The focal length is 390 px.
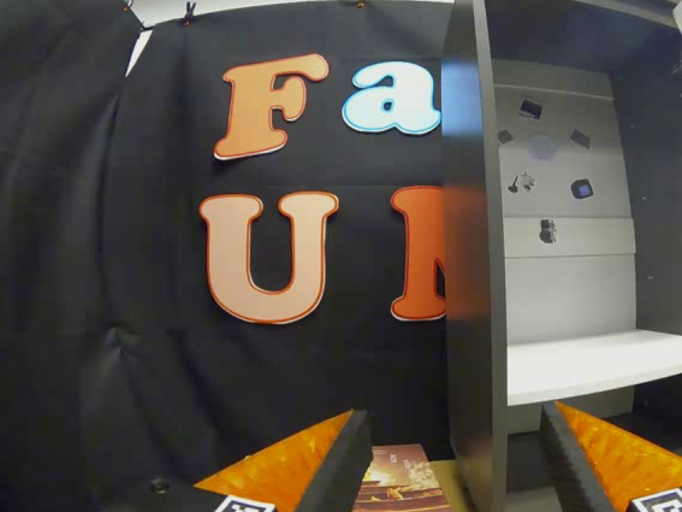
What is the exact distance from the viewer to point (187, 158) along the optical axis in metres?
0.867

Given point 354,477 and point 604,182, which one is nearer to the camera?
point 354,477

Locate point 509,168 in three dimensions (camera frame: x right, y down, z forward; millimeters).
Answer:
(283, -173, 595)

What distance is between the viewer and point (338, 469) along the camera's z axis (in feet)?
0.360

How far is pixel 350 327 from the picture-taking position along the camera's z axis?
2.517ft

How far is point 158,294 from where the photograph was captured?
2.755 feet

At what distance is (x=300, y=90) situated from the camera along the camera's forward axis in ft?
2.788

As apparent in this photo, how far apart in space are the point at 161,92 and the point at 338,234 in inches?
27.26

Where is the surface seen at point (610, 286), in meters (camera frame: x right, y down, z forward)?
(0.458, 0.066, 0.542)

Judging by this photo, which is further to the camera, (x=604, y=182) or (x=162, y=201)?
(x=162, y=201)

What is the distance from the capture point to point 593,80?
586 mm

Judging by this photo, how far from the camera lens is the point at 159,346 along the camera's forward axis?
2.731 feet

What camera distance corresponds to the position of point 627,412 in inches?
20.44

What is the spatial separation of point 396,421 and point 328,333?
25.7 centimetres

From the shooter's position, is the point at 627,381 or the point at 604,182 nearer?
the point at 627,381

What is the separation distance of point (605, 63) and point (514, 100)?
226 mm

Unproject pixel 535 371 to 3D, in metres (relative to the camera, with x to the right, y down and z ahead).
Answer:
(0.211, 0.153, 0.376)

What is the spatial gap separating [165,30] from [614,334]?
1.466 metres

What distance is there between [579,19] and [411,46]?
50.2 centimetres

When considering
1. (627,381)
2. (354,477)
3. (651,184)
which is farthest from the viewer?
(651,184)

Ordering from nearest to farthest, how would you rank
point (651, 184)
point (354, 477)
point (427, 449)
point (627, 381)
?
1. point (354, 477)
2. point (627, 381)
3. point (651, 184)
4. point (427, 449)

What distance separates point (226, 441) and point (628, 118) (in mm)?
1184

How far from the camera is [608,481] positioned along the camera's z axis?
71 millimetres
